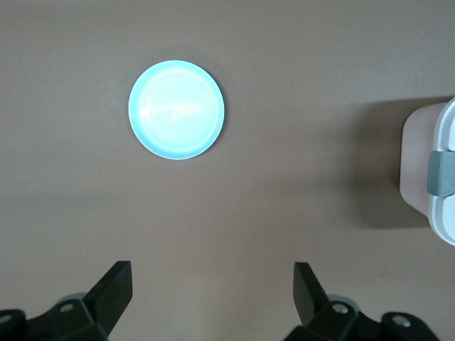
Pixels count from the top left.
Where is the light blue plate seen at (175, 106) vertically relative to where my hand is pointing, in the wrist camera image, in mm? Reply in plain English. -> Move 160 millimeters up.
Must the jaws be moved left so they line up with the light blue plate? Return a boolean. -> true
What is the remaining forward travel for the fingers to reach the light blue plate, in mm? Reply in plain English. -> Approx. 383 millimeters.
